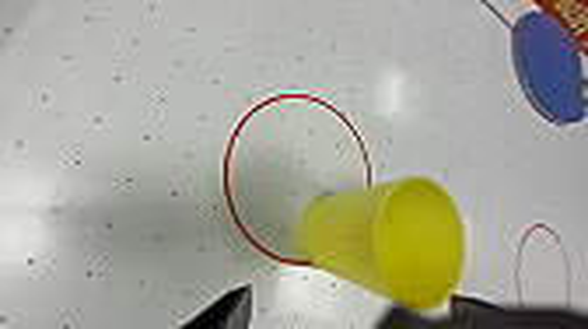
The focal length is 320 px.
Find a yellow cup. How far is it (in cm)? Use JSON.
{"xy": [369, 239], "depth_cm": 15.8}
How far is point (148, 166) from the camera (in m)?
0.186
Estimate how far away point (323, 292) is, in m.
0.232
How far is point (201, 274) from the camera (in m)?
0.192
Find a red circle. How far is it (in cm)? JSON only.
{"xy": [281, 96], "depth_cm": 23.5}
